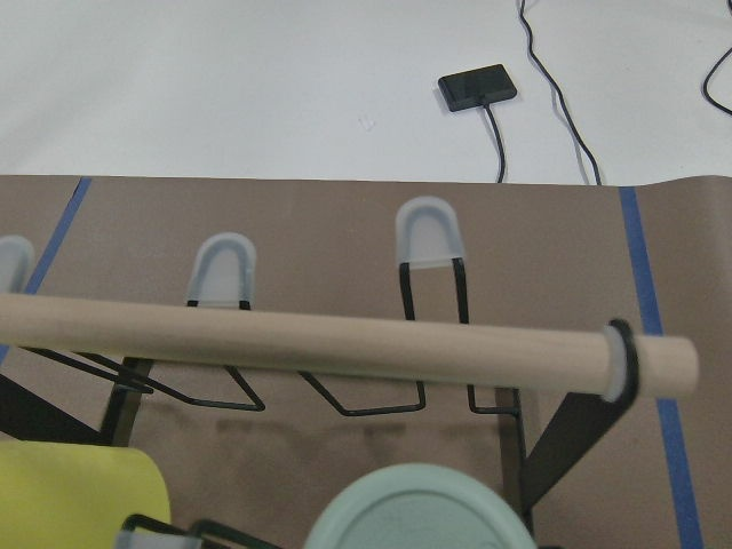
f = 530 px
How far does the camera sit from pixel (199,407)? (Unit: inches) 12.2 in
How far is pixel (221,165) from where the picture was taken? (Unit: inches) 22.0 in
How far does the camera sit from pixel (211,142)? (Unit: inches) 22.7 in
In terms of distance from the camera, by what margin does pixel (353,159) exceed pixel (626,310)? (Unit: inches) 9.0 in
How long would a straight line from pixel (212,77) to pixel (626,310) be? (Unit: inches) 21.0 in
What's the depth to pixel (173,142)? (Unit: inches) 23.0 in
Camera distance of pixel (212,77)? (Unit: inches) 25.1 in
